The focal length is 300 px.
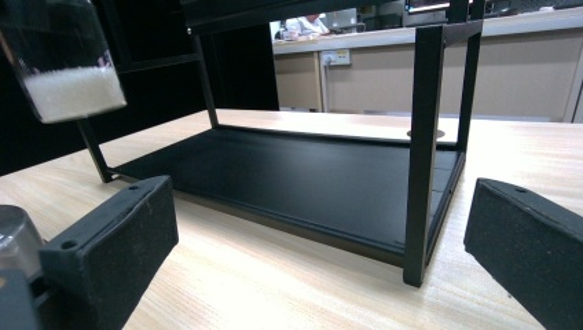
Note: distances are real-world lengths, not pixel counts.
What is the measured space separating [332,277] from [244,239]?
0.087 m

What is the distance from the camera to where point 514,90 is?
1.351 meters

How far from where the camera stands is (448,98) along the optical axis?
1.524 metres

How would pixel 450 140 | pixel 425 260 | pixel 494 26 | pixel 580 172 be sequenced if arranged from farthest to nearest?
pixel 494 26
pixel 450 140
pixel 580 172
pixel 425 260

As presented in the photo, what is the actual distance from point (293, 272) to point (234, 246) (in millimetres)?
61

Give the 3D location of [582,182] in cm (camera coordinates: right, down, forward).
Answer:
(27.7, 1.6, 28.3)

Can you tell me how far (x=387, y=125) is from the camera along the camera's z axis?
0.512 m

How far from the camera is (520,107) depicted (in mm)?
1366

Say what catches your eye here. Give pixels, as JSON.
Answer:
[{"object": "held jar", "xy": [65, 65]}]

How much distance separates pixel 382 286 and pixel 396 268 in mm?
20

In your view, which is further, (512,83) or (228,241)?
(512,83)

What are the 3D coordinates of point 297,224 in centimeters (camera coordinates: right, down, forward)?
(0.6, 5.0, 24.9)

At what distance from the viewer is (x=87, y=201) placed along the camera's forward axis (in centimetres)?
36.6

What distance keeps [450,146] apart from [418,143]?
0.743 feet

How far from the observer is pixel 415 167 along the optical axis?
0.162 metres

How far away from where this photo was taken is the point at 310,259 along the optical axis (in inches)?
8.86

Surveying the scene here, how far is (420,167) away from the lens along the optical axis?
161mm

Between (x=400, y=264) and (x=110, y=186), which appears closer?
(x=400, y=264)
